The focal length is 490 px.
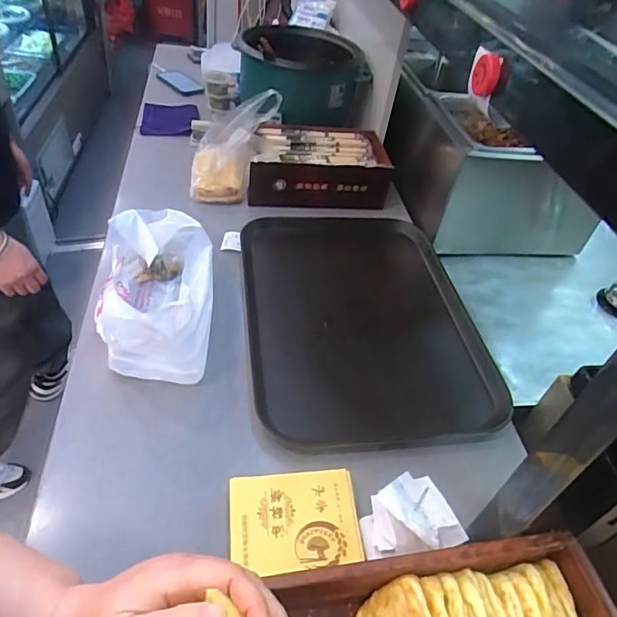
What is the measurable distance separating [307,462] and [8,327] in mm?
684

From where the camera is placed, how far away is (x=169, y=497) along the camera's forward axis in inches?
21.41

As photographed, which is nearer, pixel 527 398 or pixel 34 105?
pixel 527 398

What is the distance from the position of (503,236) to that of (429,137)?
26.1cm

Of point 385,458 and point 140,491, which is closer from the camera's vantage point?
point 140,491

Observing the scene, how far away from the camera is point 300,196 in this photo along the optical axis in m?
0.96

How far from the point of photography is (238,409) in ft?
2.08

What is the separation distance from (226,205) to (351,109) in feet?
1.16

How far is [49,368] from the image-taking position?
1327mm

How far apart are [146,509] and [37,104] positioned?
206.7cm

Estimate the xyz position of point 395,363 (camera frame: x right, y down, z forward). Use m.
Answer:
(0.126, 0.080, 0.701)

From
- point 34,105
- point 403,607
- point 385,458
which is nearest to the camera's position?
point 403,607

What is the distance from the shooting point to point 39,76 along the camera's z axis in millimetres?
1965

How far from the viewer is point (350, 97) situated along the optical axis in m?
1.04

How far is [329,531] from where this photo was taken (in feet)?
1.69

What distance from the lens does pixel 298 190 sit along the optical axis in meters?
0.94

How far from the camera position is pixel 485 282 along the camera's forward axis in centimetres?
91.5

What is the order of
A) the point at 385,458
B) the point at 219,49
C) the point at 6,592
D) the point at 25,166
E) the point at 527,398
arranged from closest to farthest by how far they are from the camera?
1. the point at 6,592
2. the point at 385,458
3. the point at 527,398
4. the point at 25,166
5. the point at 219,49

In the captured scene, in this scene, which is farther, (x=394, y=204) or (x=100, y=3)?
(x=100, y=3)

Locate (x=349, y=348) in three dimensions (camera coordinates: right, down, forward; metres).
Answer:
(0.061, 0.059, 0.722)

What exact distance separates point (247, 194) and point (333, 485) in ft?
1.94

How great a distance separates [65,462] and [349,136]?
2.588ft

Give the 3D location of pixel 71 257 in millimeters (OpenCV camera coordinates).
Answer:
(-916, -195, 1876)
